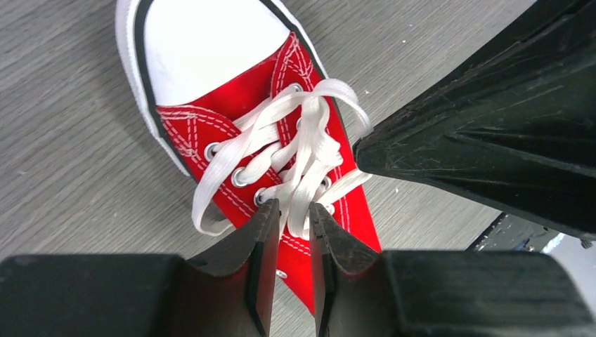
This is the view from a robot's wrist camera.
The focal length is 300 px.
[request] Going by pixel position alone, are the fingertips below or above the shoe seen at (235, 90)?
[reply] below
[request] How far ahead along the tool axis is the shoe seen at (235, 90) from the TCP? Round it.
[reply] ~3 centimeters
